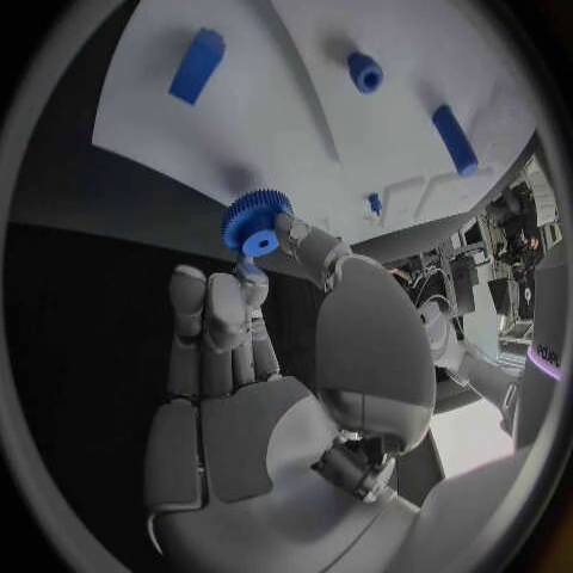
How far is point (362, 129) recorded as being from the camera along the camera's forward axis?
80 millimetres

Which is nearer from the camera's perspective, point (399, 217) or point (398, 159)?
point (398, 159)

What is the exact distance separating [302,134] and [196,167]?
8.1 cm

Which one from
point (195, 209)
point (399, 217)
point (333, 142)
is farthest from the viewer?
point (399, 217)

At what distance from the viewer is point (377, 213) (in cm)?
16.9

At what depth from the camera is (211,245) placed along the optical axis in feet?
0.788

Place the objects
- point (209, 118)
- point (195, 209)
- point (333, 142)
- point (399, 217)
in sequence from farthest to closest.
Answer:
point (399, 217)
point (195, 209)
point (333, 142)
point (209, 118)

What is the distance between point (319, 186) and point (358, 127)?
2.85 inches

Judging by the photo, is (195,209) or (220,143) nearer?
(220,143)

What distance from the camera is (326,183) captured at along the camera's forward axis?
0.145 metres

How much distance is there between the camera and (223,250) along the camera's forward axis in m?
0.267

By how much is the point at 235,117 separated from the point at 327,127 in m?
0.061

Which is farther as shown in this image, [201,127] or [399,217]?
[399,217]

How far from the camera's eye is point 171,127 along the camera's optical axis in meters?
0.065

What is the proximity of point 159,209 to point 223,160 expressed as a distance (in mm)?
90

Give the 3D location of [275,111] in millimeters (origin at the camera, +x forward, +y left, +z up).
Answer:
(75, 4, 84)

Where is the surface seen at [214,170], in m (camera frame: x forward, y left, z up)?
(0.108, 0.053, 0.073)

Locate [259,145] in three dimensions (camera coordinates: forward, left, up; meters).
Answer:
(0.097, 0.016, 0.079)

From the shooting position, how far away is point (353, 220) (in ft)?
0.746

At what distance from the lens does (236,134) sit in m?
0.085

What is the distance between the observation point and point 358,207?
7.57 inches
